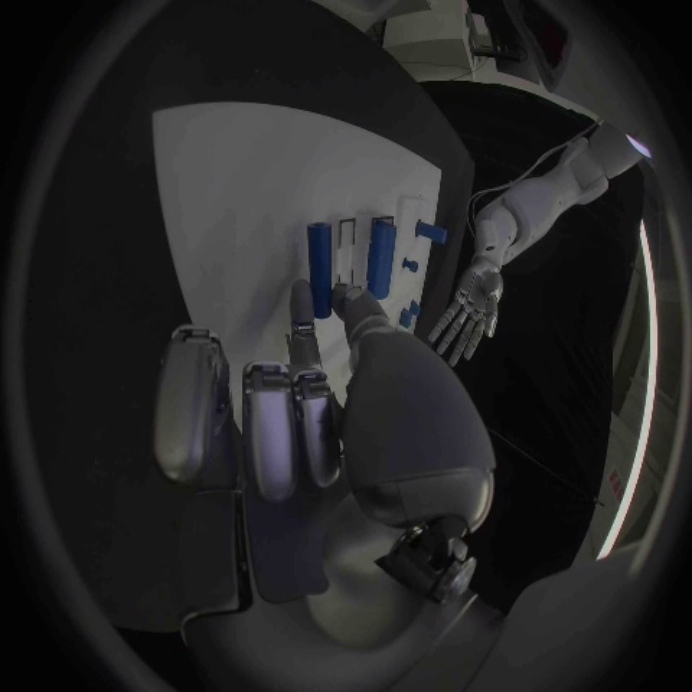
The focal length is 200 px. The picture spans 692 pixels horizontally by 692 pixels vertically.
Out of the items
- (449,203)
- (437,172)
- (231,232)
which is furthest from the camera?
(449,203)

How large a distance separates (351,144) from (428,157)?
192mm

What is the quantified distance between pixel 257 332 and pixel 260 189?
8.2cm

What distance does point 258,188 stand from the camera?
10.1 cm

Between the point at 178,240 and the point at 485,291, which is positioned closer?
the point at 178,240

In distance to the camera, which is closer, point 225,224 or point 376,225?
point 225,224

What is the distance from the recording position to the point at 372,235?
0.560 feet

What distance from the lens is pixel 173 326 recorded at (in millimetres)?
93

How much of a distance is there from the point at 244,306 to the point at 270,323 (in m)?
0.026

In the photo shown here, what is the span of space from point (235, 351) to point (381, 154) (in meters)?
0.206

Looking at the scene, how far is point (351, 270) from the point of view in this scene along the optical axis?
0.586ft

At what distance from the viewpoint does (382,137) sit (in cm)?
15.6

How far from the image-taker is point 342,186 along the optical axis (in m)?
0.148

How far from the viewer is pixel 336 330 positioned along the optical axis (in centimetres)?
19.8

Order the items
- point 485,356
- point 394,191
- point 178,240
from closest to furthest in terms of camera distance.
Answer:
point 178,240 → point 394,191 → point 485,356

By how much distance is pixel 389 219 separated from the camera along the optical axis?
7.19 inches

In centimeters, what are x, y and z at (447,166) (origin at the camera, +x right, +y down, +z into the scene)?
(21.8, -29.5, 30.0)

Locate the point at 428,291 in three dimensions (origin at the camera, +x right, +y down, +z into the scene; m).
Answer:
(0.215, -0.106, 0.445)

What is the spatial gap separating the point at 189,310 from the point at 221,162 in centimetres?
7.3

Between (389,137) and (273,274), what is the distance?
178 millimetres

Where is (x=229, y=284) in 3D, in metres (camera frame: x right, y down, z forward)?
(-0.072, -0.031, 0.111)

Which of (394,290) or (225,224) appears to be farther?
(394,290)

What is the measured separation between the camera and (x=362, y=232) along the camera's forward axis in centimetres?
16.9
